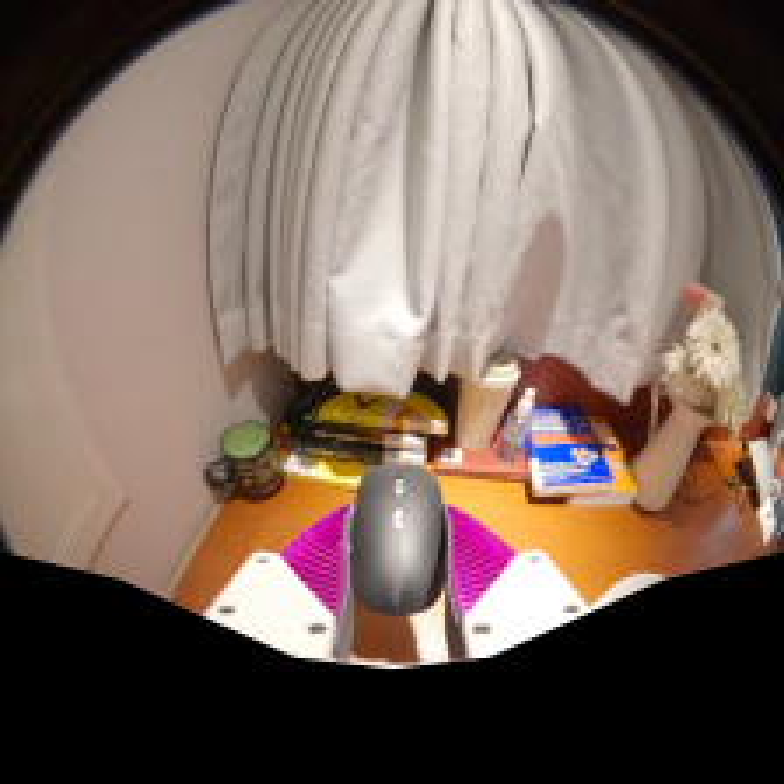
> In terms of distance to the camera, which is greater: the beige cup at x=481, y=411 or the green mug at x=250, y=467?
beige cup
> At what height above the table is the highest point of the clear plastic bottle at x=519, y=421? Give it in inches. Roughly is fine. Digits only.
6
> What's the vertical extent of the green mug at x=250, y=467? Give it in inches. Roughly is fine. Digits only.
4
